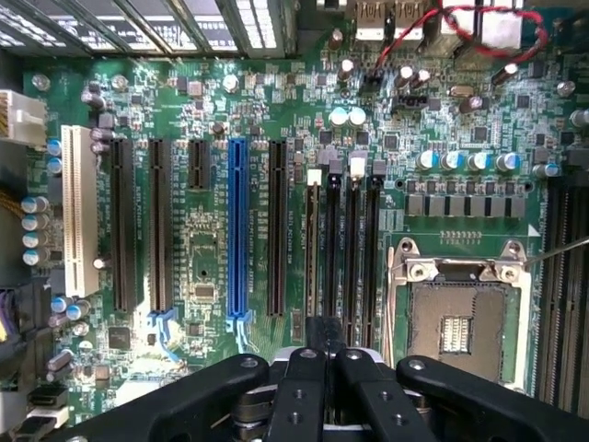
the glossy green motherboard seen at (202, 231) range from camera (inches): 7.5
